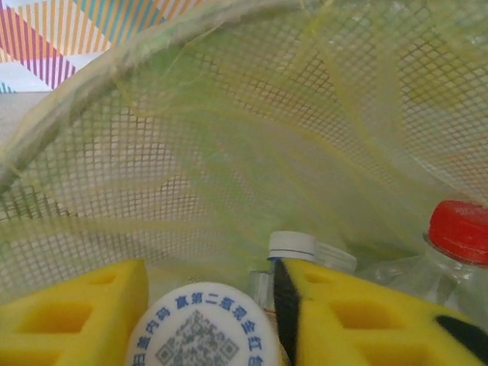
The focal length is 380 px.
Which sits closer to the frame's right border: the white-capped bottle at [205, 331] or the red-capped bottle at [470, 232]?
=> The red-capped bottle.
If the red-capped bottle at [470, 232] were dragged vertically to the bottom of the photo, would the bottom-right quarter contain it?
=> Yes.
